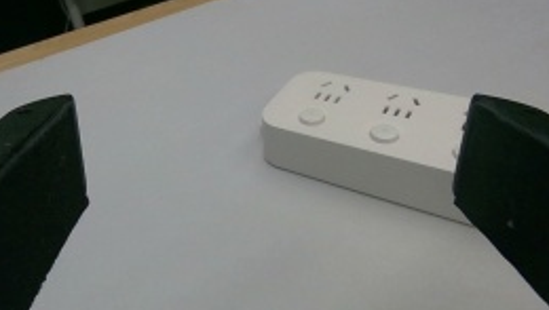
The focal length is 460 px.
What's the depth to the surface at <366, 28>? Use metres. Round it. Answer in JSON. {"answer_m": 0.44}
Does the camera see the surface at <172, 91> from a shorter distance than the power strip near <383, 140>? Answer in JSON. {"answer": false}
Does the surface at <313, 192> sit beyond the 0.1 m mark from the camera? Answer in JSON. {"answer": true}
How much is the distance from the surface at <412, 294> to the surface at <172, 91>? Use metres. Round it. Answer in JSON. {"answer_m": 0.25}
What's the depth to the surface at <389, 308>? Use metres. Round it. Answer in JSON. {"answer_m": 0.21}
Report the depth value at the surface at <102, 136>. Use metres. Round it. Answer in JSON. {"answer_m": 0.33}
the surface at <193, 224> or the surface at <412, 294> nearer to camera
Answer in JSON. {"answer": "surface at <412, 294>"}
